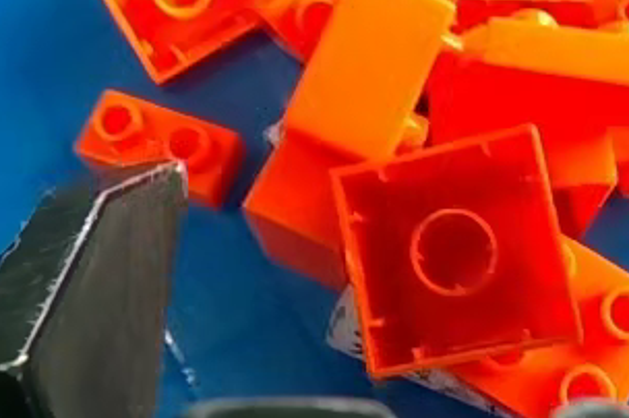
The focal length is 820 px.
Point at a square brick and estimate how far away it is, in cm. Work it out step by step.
Position in the image: (450, 247)
Edges: (347, 271), (561, 231)
Apparent size = √((561 - 347)² + (271 - 231)²) = 218 px
Physical size ≈ 3.3 cm
Depth = focal length · physical size / apparent size = 820 · 3.3 / 218 = 12.4 cm
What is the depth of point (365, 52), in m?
0.137
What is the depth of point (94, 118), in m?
0.167
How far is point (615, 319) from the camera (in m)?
0.144
